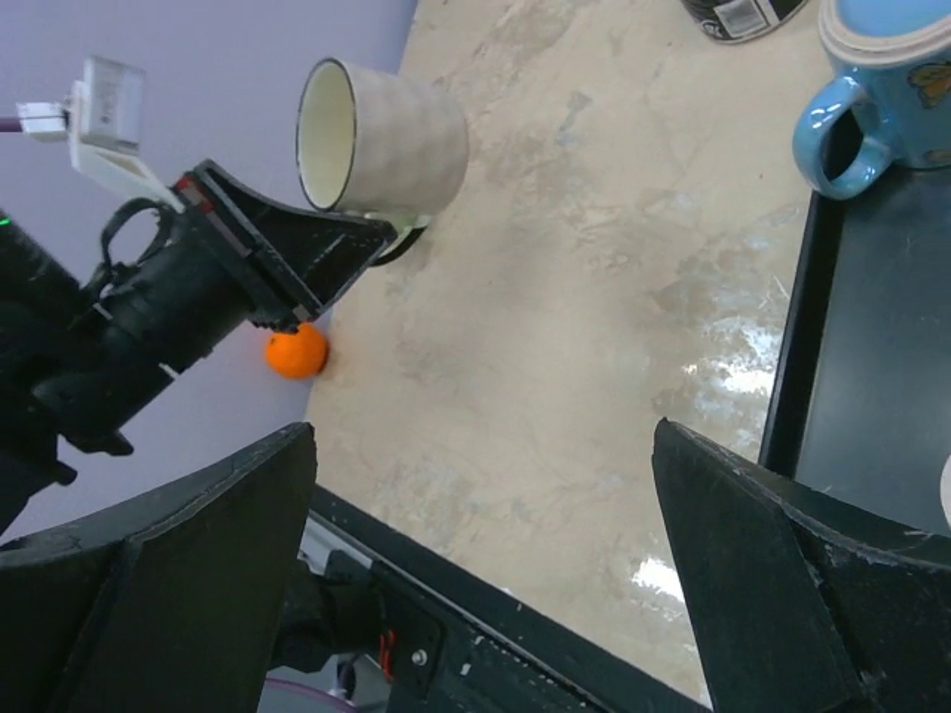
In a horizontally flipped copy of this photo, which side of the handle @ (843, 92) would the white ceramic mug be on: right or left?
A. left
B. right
B. right

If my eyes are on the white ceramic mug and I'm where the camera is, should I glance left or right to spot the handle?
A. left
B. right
B. right

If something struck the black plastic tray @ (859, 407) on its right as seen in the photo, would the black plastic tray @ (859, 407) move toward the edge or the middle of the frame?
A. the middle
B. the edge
A. the middle

